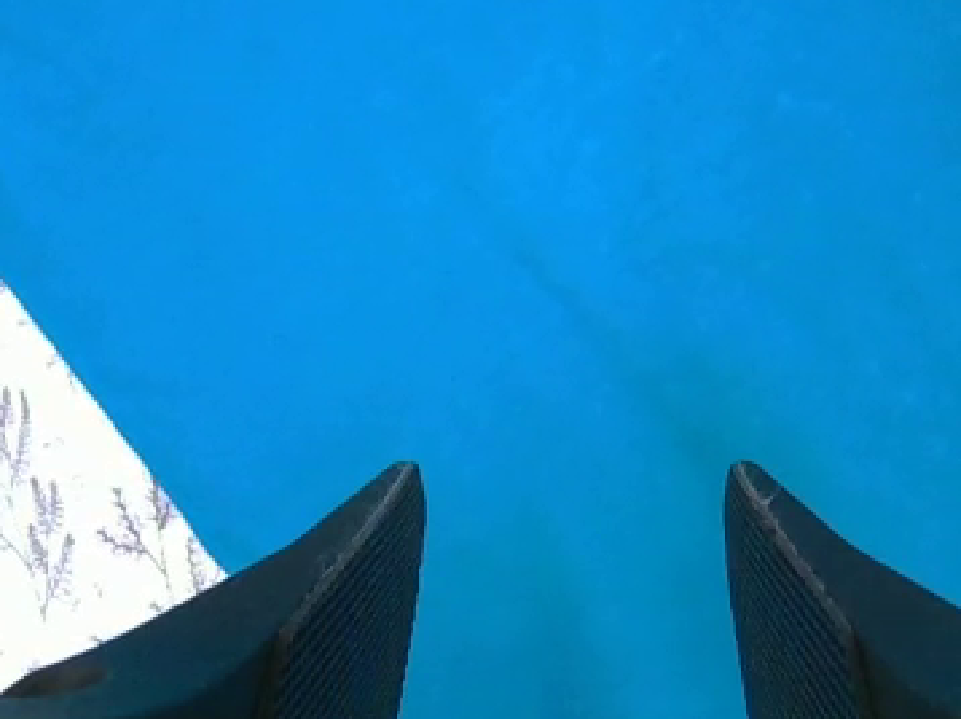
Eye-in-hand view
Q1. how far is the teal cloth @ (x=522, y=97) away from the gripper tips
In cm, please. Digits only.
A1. 14.9

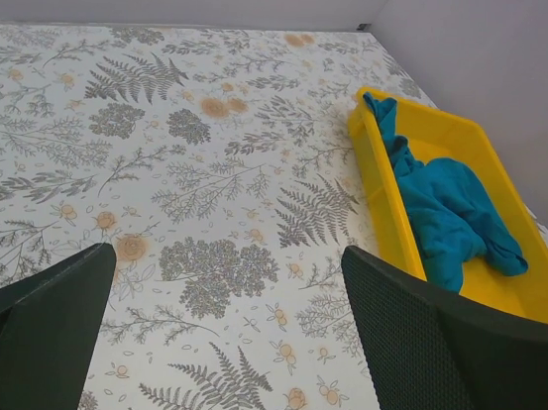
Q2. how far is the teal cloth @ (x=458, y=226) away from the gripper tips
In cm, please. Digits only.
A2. 42.4

